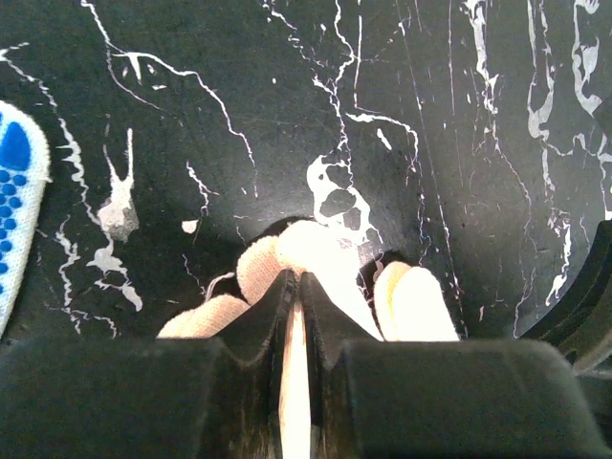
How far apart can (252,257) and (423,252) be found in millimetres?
86

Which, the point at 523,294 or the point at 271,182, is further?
the point at 523,294

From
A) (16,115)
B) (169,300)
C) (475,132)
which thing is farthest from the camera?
(475,132)

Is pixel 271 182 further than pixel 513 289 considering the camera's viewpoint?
No

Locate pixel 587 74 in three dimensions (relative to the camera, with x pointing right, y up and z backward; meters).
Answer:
(0.162, 0.089, -0.208)

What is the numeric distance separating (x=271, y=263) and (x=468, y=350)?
0.123 m

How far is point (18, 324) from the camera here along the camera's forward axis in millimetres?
124

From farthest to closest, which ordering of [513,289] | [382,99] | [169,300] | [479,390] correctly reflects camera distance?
1. [513,289]
2. [382,99]
3. [169,300]
4. [479,390]

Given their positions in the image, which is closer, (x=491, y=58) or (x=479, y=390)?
(x=479, y=390)

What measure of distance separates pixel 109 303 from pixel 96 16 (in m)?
0.096

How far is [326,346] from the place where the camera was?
0.246 ft

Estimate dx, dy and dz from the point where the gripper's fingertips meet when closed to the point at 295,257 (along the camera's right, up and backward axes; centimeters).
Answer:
(-0.1, 0.9, -0.3)

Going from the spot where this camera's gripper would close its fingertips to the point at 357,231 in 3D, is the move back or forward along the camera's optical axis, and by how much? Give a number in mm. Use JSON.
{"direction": "forward", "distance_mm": 19}

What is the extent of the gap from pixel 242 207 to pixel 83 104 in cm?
6.3

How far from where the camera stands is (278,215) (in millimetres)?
153

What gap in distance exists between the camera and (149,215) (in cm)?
13.4

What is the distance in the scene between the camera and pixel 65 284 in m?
0.128

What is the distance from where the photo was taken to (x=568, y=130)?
21.0cm

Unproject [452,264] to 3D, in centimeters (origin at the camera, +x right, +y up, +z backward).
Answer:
(7.9, -1.6, -19.3)

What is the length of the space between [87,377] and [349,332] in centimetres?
6.2

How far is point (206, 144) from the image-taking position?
0.452 feet

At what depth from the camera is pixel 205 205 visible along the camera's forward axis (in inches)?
5.55

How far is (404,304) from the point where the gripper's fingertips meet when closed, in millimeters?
54

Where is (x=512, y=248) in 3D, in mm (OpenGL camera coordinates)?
(119, -8, -208)

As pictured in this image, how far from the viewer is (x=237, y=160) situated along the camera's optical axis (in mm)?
143

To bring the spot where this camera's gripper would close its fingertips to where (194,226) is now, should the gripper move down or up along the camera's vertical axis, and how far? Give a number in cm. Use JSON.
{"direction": "up", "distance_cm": 2.1}

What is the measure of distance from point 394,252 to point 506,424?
0.496ft
